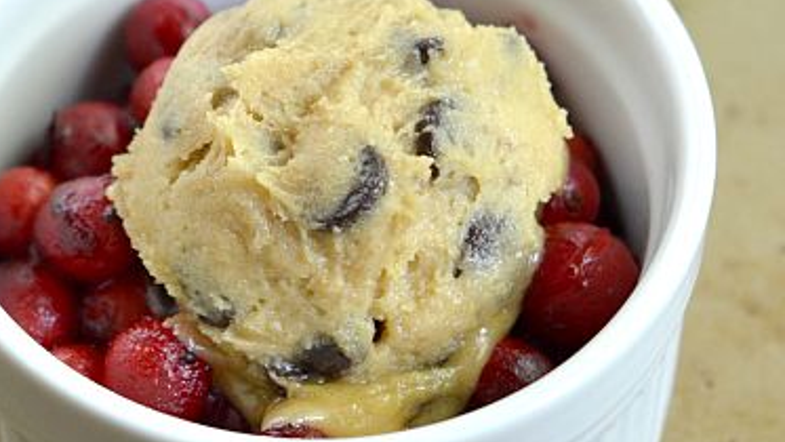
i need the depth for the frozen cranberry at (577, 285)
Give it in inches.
Approximately 19 in.
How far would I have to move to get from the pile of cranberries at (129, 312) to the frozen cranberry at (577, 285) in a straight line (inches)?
About 2 in, straight-line.
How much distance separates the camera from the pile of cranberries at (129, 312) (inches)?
Roughly 20 in from the viewpoint.
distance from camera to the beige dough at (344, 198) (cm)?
I'd say 49 cm.
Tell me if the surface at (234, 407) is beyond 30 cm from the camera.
Yes.
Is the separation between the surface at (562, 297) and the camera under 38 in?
Yes.
